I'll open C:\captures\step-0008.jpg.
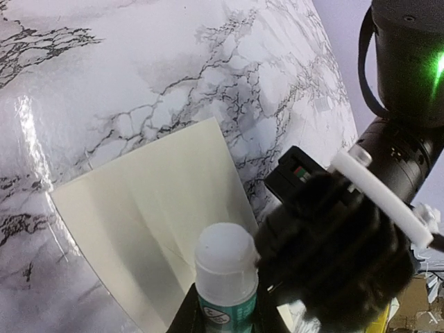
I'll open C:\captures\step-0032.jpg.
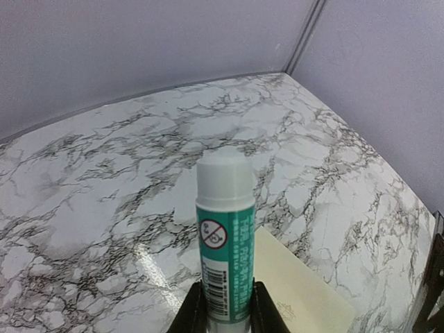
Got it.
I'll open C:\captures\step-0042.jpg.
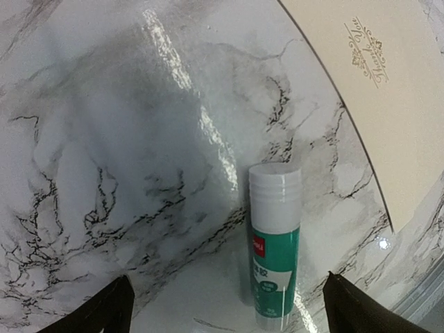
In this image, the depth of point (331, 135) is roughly 9.8 cm.
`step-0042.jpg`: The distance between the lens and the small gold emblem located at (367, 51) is 9.1 cm.
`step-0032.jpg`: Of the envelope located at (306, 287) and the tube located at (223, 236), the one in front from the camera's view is the tube.
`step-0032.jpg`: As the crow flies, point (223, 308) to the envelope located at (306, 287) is 28.1 cm.
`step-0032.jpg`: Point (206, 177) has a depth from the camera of 7.1 cm.
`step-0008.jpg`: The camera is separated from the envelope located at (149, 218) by 11.0 cm.
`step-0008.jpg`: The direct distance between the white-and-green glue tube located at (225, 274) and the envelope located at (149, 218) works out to 6.7 cm.
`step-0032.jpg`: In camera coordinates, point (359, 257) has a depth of 35.7 cm.
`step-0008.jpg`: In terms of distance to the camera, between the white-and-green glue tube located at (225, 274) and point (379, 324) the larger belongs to point (379, 324).
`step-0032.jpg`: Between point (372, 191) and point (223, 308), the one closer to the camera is point (223, 308).
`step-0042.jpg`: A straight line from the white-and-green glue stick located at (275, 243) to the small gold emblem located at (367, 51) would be 10.1 cm long.
